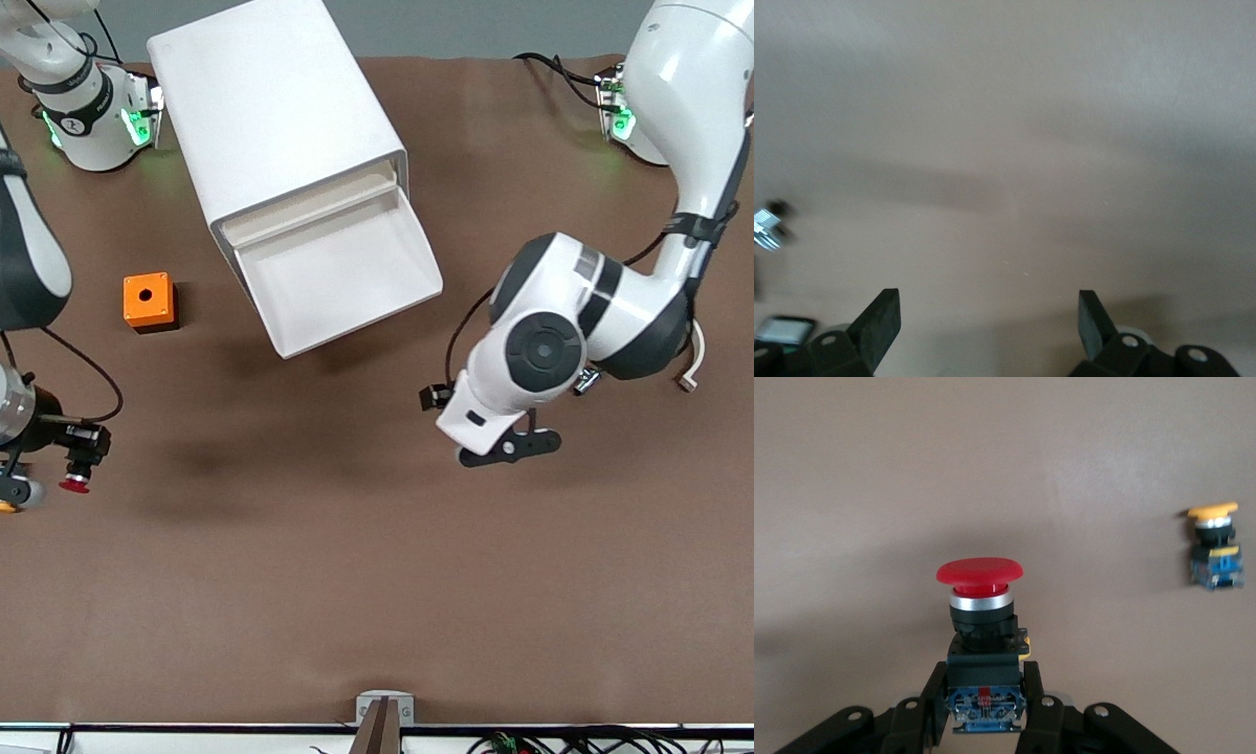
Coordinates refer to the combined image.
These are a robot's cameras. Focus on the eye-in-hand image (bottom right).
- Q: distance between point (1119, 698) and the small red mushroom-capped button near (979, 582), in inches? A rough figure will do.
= 12
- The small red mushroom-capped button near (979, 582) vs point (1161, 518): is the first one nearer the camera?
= yes
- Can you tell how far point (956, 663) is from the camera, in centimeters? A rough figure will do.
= 14
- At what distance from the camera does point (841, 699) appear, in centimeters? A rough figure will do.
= 38
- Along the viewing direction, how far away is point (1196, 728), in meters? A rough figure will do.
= 0.34
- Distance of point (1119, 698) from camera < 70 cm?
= yes
